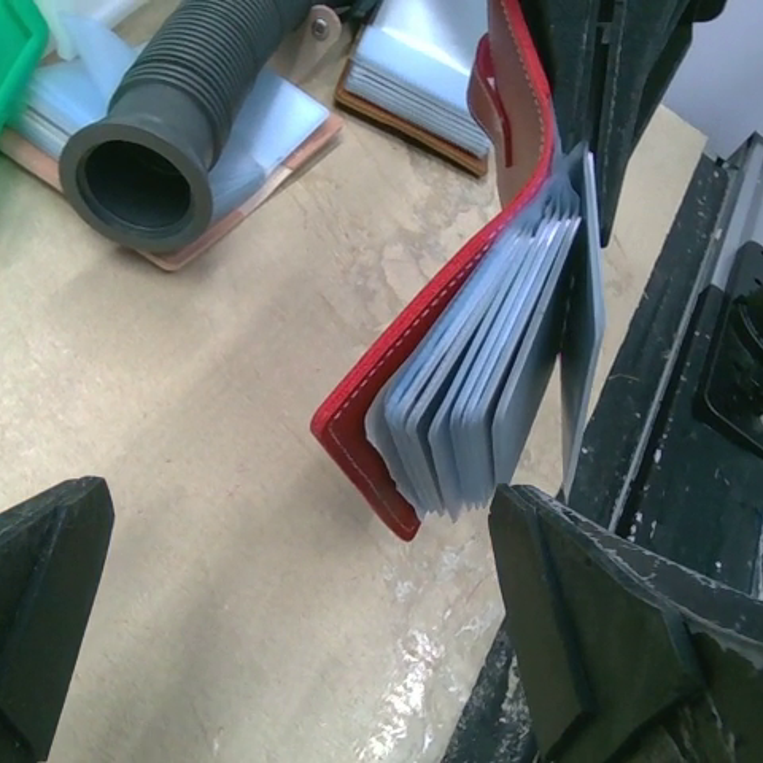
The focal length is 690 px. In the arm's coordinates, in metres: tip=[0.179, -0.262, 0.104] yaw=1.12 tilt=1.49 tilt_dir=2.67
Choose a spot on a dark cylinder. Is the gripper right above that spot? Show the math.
Dark cylinder: pixel (196, 64)
Going straight down, the gripper lands at: (213, 630)
Error right in the picture ≈ -0.043 m
Error up in the picture ≈ 0.192 m
Picture right, in the arm's axes = (cos(yaw), sin(yaw)) = (cos(1.12), sin(1.12)) = (0.436, 0.900)
Picture up, in the arm's axes = (-sin(yaw), cos(yaw)) = (-0.900, 0.436)
Move = error right * picture right + error up * picture up = -0.043 * (0.436, 0.900) + 0.192 * (-0.900, 0.436) = (-0.192, 0.045) m
Target = tip + move = (0.179, -0.262) + (-0.192, 0.045) = (-0.013, -0.217) m
Length of the move = sqrt((-0.192)^2 + 0.045^2) = 0.197 m
Lined up (within 0.02 m)? 0.197 >= 0.02, so no
